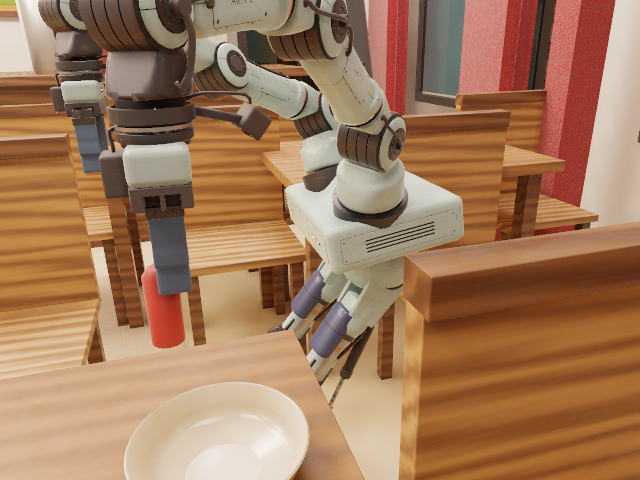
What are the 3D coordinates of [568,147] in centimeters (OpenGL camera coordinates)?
(116.1, 43.2, -232.1)

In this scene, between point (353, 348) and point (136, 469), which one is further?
point (353, 348)

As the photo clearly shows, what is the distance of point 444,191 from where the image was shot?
1.055 m

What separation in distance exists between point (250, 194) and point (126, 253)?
0.579m

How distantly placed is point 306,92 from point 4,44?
192.89 inches

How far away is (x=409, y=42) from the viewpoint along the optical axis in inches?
174.06

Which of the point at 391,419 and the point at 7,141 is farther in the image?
the point at 391,419

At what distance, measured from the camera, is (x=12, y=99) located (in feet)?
9.103

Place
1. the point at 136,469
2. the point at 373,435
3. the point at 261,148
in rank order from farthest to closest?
the point at 261,148
the point at 373,435
the point at 136,469

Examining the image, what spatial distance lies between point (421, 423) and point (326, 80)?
0.466m

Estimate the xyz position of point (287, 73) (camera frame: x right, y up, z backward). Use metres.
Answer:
(-0.203, 1.041, -3.106)

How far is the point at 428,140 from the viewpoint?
159.1 cm

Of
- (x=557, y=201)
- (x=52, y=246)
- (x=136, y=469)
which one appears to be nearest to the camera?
(x=136, y=469)

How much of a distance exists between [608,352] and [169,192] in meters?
0.529

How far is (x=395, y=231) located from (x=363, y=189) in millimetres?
116

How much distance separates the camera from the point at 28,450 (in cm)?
55.5

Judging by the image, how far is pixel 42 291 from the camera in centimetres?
145.3

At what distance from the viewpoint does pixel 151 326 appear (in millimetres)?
468

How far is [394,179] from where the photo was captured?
0.946 meters

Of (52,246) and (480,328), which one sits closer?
(480,328)

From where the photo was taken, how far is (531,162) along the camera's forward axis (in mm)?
1770

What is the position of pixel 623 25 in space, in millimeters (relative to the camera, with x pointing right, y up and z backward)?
(1447, 1023, -2369)

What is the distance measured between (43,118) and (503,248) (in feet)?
7.518
